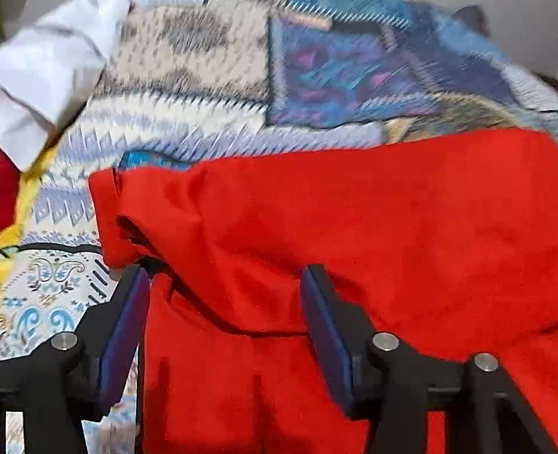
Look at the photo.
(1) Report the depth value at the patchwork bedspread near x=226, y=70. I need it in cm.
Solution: About 42.9 centimetres
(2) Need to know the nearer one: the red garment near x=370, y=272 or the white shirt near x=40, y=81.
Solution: The red garment
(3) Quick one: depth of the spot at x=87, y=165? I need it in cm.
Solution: About 31.2 centimetres
